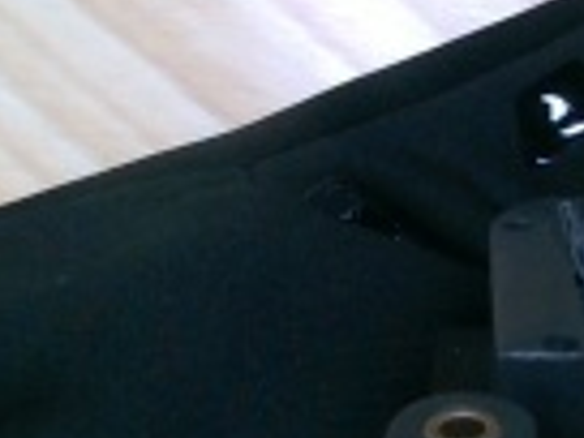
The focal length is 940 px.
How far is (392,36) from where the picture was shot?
13.5cm

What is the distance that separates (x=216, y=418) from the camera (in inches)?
3.84

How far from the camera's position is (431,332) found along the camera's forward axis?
0.098 meters

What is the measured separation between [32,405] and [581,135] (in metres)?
0.065

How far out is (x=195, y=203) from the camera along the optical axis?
107mm

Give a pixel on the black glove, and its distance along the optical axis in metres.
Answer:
[113,341], 0.101 metres

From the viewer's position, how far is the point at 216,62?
13.9 cm

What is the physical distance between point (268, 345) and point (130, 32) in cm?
6.4

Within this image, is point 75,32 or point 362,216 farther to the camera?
point 75,32

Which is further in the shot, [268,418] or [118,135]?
[118,135]

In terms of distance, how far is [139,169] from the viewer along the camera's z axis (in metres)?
0.122

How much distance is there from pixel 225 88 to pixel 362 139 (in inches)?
1.33

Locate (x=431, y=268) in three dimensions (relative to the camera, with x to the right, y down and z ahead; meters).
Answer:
(0.015, 0.005, 0.102)

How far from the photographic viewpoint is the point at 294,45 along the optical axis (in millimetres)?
137

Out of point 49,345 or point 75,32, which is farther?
point 75,32

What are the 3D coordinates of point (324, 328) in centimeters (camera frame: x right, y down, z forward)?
(0.4, 1.1, 9.9)

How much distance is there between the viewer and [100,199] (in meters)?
0.111

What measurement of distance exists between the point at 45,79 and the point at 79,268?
47 mm
